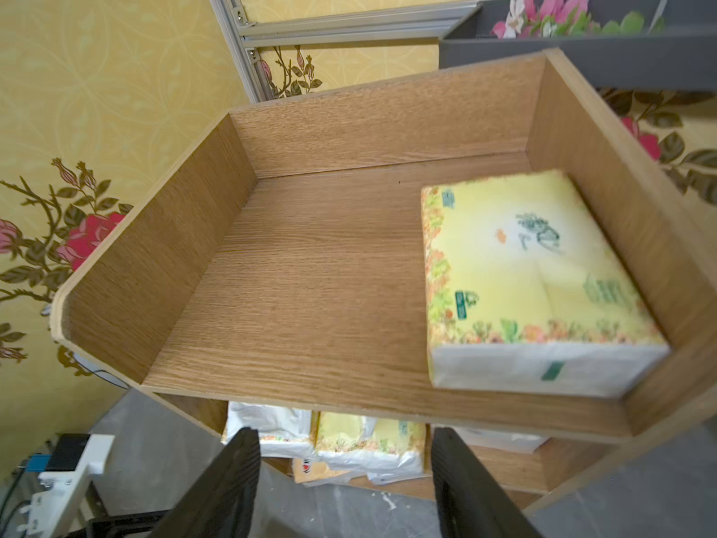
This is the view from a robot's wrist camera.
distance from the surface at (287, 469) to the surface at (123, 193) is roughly 54 centimeters
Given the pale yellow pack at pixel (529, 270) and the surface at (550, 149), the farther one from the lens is the surface at (550, 149).
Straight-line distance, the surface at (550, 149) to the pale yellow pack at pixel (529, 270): 14 centimeters.
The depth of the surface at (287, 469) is 43 centimeters.
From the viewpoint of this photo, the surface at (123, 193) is 54 centimeters away.
